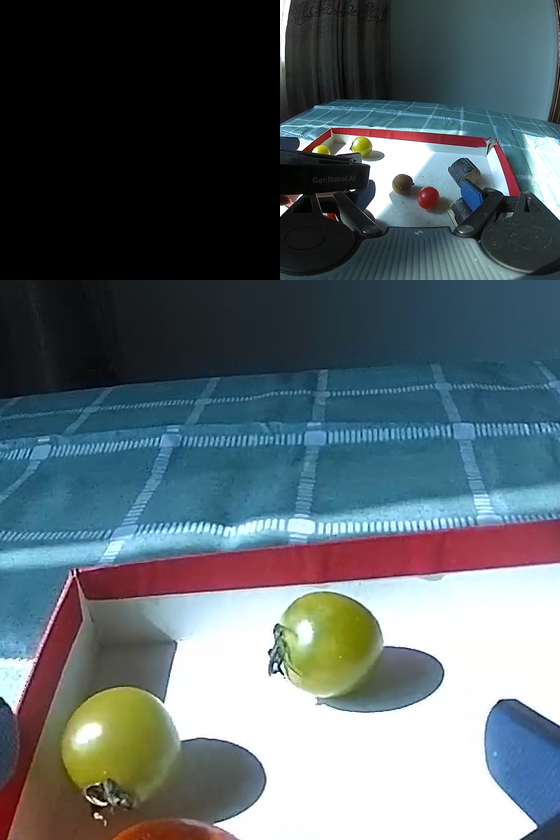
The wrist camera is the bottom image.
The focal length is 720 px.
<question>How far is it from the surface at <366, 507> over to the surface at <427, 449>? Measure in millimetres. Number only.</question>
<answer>80</answer>
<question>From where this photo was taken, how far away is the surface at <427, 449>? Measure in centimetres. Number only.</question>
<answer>41.3</answer>
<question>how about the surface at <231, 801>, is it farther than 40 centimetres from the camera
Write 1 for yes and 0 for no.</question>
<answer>0</answer>
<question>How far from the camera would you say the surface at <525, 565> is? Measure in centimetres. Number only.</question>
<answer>25.9</answer>
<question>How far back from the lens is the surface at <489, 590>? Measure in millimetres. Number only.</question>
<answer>260</answer>
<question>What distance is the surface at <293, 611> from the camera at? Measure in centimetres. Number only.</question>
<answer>22.9</answer>
